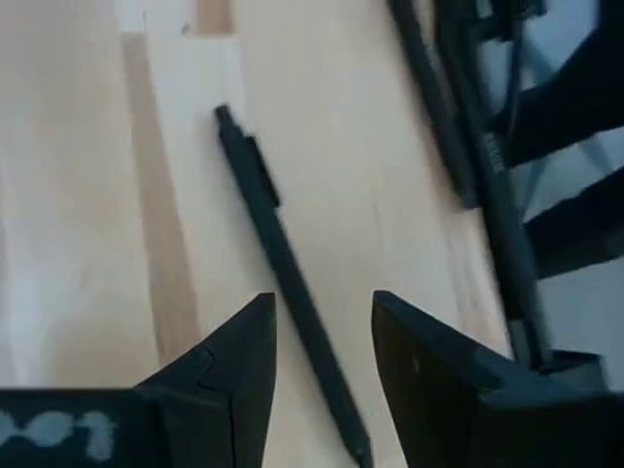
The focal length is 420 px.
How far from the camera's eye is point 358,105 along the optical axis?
182 mm

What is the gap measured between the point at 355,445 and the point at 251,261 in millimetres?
77

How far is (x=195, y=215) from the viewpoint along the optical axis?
15.3 cm

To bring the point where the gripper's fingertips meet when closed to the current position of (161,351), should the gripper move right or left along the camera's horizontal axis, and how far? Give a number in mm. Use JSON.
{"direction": "left", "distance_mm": 56}

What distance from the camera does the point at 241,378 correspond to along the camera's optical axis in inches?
2.45

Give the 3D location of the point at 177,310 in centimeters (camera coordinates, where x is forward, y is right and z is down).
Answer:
(14.5, -4.7, 2.7)

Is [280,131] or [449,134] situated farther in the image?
[449,134]

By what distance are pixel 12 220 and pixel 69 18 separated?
3.07 inches

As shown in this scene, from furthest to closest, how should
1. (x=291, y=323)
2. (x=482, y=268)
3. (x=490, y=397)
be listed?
(x=482, y=268), (x=291, y=323), (x=490, y=397)

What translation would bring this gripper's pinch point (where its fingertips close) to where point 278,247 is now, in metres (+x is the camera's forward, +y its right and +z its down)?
(0.048, -0.017, -0.015)

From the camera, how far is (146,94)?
6.11 inches

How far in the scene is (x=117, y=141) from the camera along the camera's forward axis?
14.9 centimetres

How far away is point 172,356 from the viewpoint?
0.142 metres

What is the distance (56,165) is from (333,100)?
0.359ft

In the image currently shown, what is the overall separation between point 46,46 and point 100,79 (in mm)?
22

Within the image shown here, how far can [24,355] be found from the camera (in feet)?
0.421

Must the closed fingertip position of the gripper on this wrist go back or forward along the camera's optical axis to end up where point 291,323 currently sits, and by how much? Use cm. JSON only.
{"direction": "forward", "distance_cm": 4.7}

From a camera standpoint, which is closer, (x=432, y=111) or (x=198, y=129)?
(x=198, y=129)

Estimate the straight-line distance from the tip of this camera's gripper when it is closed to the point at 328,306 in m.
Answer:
0.053

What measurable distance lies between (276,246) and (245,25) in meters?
0.093

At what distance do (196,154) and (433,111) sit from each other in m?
0.106

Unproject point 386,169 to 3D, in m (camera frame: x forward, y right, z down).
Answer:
(0.181, 0.031, -0.027)

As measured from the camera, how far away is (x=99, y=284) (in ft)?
0.456

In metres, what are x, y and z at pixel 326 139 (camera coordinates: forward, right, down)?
(0.175, 0.006, -0.039)

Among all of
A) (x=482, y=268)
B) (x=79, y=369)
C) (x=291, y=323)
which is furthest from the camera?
(x=482, y=268)

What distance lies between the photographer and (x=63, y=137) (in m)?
0.143

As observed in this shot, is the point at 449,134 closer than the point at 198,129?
No
